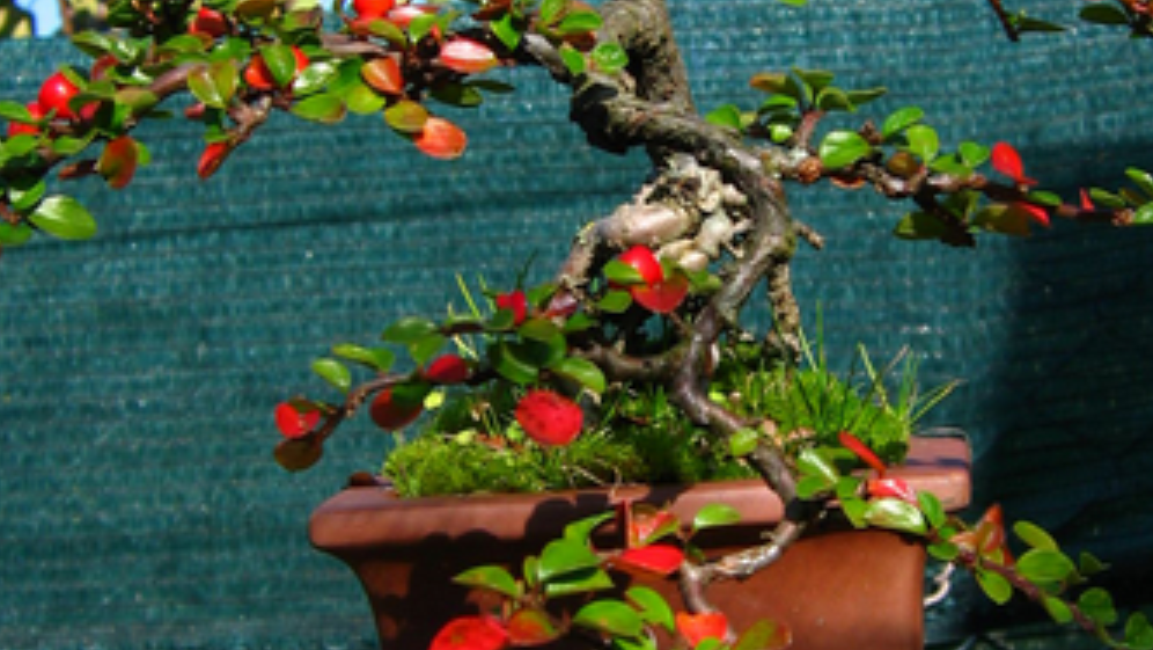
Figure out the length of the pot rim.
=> Approx. 14.5 cm.
